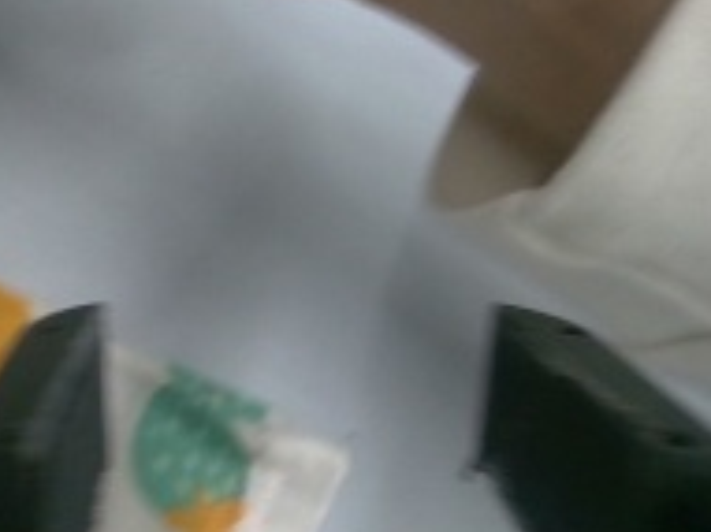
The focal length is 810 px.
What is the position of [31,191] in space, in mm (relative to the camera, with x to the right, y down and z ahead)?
(-64, -15, 153)

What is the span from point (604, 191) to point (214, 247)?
8.3 centimetres

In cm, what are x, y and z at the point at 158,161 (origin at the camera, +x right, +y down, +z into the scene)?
(-4.4, -2.3, 17.5)

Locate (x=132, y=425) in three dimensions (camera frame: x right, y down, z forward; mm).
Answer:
(-40, 29, 141)

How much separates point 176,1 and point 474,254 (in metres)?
0.10

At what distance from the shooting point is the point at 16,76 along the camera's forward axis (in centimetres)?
16.4

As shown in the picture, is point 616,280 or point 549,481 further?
point 616,280

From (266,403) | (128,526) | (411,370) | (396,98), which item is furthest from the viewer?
(396,98)

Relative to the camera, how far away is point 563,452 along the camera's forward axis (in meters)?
0.09

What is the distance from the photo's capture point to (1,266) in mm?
141

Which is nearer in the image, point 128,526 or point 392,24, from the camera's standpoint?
point 128,526

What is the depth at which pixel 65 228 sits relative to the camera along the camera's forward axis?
0.15 m

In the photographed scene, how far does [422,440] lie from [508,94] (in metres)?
0.08

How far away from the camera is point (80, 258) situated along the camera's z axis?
0.499 ft

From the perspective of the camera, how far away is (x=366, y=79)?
0.23 meters

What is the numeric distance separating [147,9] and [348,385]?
103 mm

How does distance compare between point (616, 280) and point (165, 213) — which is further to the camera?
point (165, 213)

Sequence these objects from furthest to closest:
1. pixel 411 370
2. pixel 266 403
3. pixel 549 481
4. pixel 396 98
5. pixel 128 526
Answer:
1. pixel 396 98
2. pixel 411 370
3. pixel 266 403
4. pixel 128 526
5. pixel 549 481

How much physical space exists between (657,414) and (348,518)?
9.1 cm

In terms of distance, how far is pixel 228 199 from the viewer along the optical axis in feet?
0.60

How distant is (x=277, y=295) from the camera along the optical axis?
6.96 inches

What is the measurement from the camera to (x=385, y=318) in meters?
0.19

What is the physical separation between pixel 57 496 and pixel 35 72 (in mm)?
122
